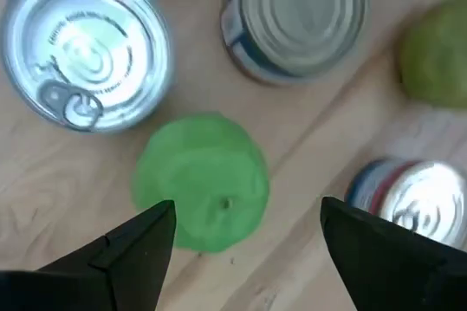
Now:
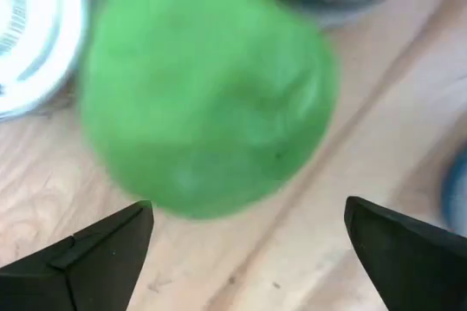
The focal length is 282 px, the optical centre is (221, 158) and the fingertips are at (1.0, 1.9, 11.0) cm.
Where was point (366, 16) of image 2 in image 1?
[303, 83]
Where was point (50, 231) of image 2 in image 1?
[64, 204]
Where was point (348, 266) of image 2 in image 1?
[287, 251]
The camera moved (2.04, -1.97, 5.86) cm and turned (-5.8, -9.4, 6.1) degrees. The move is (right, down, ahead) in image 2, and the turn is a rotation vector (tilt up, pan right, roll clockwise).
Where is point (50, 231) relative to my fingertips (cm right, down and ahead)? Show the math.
In image 1: (64, 204)
Lens distortion: small
Without the rotation = (64, 204) rotated by (5.8, 9.4, -6.1) degrees = (125, 186)
Shift in x = 125 - 50 = 75 px
Pixels from centre = 125 - 221 = -96 px
Depth = (focal length · move right - pixels from centre · move ahead) / shift = (282 · 2.04 - (-96) · 5.86) / 75 = (575.28 - (-562.56)) / 75 = 1137.84 / 75 = 15.2 cm
Right of the camera = (x - centre x) · depth / focal length = (50 - 221) · 15.2 / 282 = -9.2 cm
Down from the camera = (y - centre y) · depth / focal length = (231 - 158) · 15.2 / 282 = 3.9 cm
From the fingertips = (right, down, depth) - fingertips = (-9.2, 3.9, 15.2) - (1.0, 1.9, 11.0) = (-10.2, 2.0, 4.2) cm
Between the fingers? no
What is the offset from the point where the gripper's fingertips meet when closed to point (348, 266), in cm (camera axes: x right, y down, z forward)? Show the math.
In image 1: (287, 251)
Lens distortion: small
Without the rotation = (287, 251) rotated by (5.8, 9.4, -6.1) degrees = (344, 214)
Shift in y = 214 - 266 = -52 px
Pixels from centre = 214 - 158 = 56 px
Depth = (focal length · move down - pixels from centre · move ahead) / shift = (282 · (-1.97) - 56 · 5.86) / (-52) = (-555.54 - 328.16) / (-52) = -883.7 / (-52) = 17.0 cm
Right of the camera = (x - centre x) · depth / focal length = (348 - 221) · 17.0 / 282 = 7.7 cm
Down from the camera = (y - centre y) · depth / focal length = (266 - 158) · 17.0 / 282 = 6.5 cm
From the fingertips = (right, down, depth) - fingertips = (7.7, 6.5, 17.0) - (1.0, 1.9, 11.0) = (6.7, 4.6, 6.0) cm
Between the fingers? no
